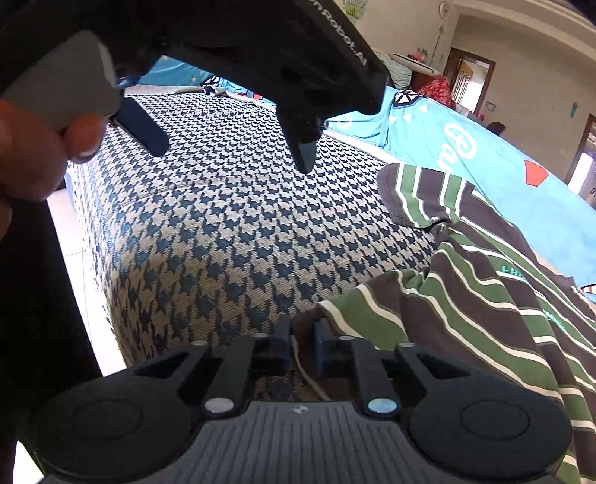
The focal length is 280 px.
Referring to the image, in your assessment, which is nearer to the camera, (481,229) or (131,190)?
(131,190)

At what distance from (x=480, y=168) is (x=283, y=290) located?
19.08 inches

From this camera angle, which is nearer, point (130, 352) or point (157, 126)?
point (157, 126)

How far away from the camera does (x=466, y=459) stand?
0.034m

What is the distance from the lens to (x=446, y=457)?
0.117ft

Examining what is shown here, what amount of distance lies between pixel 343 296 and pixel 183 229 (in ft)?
0.463

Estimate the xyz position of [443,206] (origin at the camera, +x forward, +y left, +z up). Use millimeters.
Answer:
(377, -217, 79)

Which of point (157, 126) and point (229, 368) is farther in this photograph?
point (157, 126)

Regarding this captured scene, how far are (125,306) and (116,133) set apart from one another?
38.1 centimetres

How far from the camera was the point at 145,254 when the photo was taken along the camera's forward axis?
0.196 meters

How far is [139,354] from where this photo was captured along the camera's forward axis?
0.566 feet

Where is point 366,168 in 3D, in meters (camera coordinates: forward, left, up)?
(0.460, -0.117, 0.157)

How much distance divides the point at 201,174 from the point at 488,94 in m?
4.704

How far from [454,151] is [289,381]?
53.6 cm

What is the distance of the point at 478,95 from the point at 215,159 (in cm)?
468.1

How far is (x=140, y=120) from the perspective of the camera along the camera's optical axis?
0.135m

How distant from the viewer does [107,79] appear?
0.198 ft

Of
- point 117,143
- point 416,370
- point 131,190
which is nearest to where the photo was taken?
point 416,370

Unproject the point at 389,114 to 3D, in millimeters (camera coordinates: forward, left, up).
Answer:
(533, -198, 320)

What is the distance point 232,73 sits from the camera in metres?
0.080

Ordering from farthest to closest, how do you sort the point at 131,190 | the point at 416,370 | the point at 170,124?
the point at 170,124 > the point at 131,190 > the point at 416,370

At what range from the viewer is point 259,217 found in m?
0.263

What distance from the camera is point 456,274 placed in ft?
0.822
